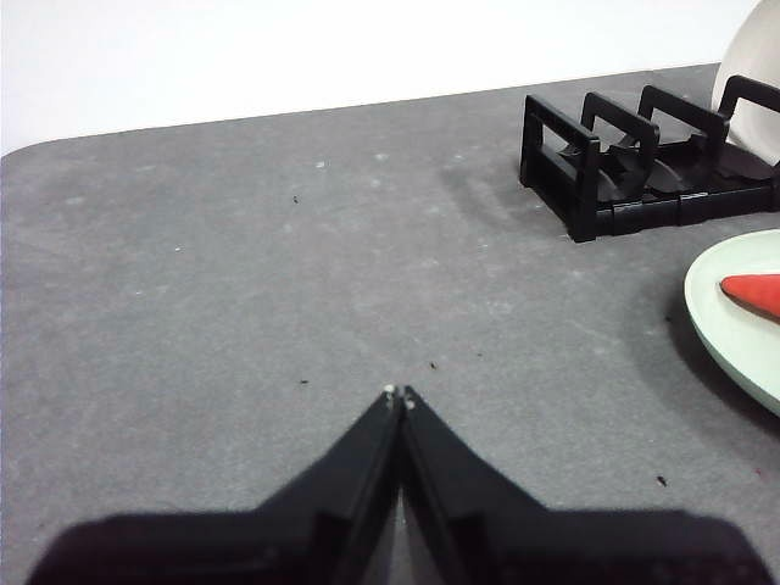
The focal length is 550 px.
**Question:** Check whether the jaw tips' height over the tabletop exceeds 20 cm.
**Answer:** No

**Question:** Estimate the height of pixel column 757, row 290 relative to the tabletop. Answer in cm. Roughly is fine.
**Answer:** 2 cm

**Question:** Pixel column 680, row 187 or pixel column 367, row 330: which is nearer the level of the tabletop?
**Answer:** Pixel column 367, row 330

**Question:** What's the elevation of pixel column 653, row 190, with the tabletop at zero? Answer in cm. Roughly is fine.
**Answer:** 2 cm

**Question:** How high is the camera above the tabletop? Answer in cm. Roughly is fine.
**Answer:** 21 cm

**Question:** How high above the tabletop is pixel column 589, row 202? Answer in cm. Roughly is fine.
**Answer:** 3 cm

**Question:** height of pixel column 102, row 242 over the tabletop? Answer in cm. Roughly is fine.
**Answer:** 0 cm

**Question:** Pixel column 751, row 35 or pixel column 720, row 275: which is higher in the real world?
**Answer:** Pixel column 751, row 35

